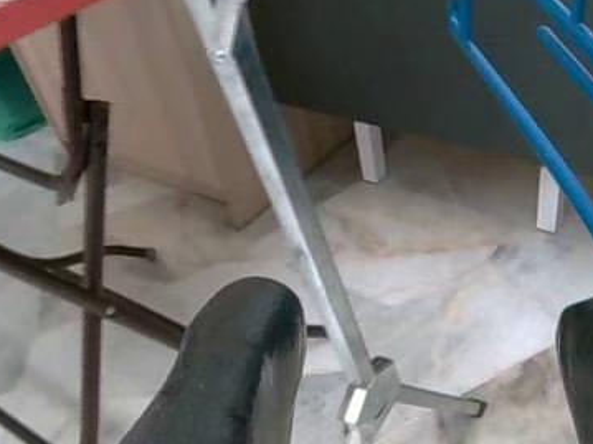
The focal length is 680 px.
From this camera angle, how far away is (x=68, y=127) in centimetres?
74.5

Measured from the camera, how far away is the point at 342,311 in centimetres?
53.4

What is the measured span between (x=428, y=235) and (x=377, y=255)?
0.351 ft

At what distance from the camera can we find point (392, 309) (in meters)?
1.10

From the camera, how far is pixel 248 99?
40.6 cm

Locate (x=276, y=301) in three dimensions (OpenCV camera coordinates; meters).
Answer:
(-0.003, 0.011, 0.097)

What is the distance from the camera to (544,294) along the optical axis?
1.06 metres

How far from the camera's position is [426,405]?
750 millimetres

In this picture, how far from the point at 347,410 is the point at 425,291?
1.856ft

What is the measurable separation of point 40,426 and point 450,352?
0.63 meters

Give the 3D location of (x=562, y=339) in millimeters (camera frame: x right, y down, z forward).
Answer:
(43, 19, 103)

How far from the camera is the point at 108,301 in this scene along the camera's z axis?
30.38 inches

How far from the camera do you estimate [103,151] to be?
0.76 m

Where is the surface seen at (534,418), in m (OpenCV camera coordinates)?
(0.330, 0.273, 0.881)

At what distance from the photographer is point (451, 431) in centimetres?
89.4
